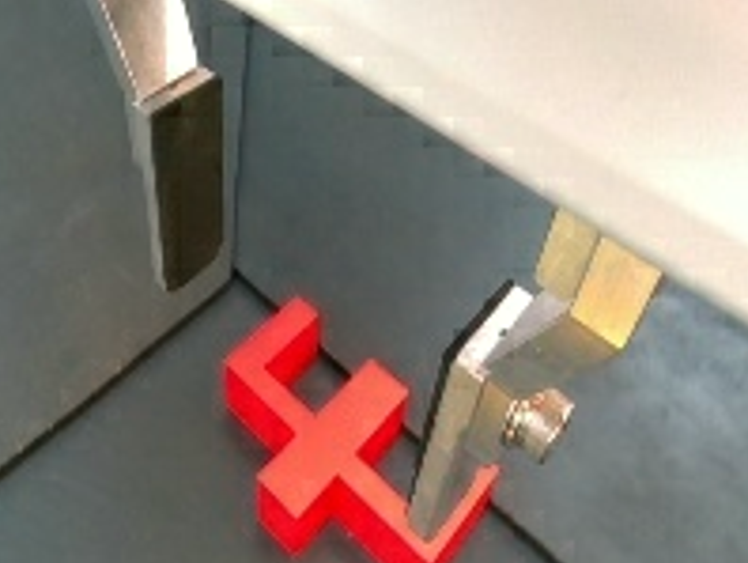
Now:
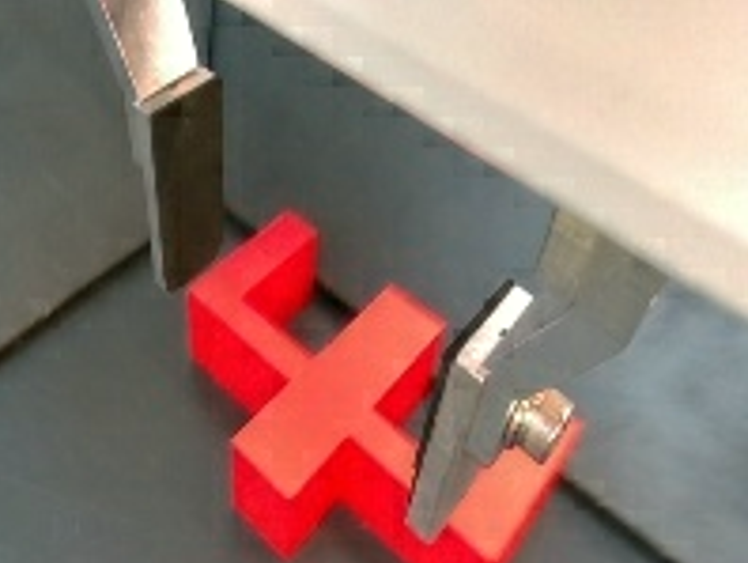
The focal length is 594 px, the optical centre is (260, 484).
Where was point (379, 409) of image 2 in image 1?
[360, 454]
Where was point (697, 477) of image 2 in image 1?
[579, 507]
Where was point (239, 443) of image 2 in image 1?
[262, 478]
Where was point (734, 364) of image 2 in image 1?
[604, 430]
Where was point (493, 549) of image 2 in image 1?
[431, 555]
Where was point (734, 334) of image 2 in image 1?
[604, 409]
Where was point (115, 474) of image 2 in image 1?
[173, 495]
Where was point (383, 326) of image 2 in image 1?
[365, 392]
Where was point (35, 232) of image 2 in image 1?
[111, 312]
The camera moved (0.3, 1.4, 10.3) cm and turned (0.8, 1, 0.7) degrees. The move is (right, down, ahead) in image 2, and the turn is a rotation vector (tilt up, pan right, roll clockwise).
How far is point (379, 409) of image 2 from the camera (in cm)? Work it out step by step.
Same point in image 1: (360, 454)
Lens distortion: small, but non-square pixels can throw off triangulation
Depth by eye ≈ 23.9 cm
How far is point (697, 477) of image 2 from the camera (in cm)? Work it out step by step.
Same point in image 1: (579, 507)
Lens distortion: small
Corrected for the turn = (579, 507) rotated by (-0.8, -1, -0.7) degrees = (566, 511)
Parallax in x = 566 - 697 = -131 px
Pixels from centre = 566 - 260 = 306 px
Depth = (focal length × move right - pixels from centre × move ahead) / parallax = (594 × 0.3 - 306 × 10.3) / (-131) = (178.2 - 3151.8) / (-131) = -2973.6 / (-131) = 22.7 cm
